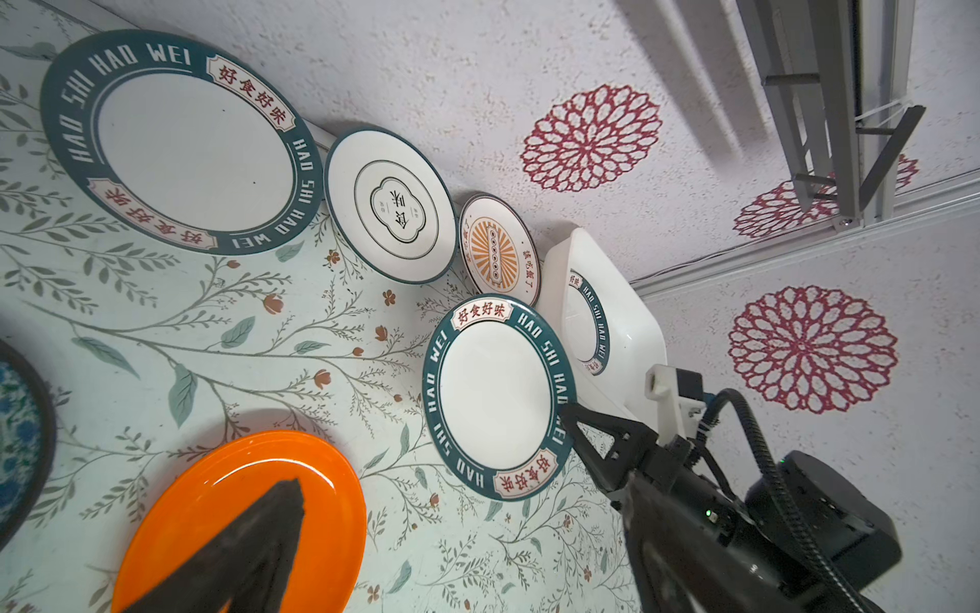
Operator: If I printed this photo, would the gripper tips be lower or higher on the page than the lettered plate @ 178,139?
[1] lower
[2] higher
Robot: [1] lower
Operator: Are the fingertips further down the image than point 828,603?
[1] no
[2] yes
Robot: [1] no
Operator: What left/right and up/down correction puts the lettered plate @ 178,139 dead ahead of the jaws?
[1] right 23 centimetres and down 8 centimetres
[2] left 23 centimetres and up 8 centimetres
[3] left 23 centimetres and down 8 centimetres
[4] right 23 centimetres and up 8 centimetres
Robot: [2] left 23 centimetres and up 8 centimetres
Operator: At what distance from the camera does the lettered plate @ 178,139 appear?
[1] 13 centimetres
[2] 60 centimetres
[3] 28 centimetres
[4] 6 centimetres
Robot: [3] 28 centimetres
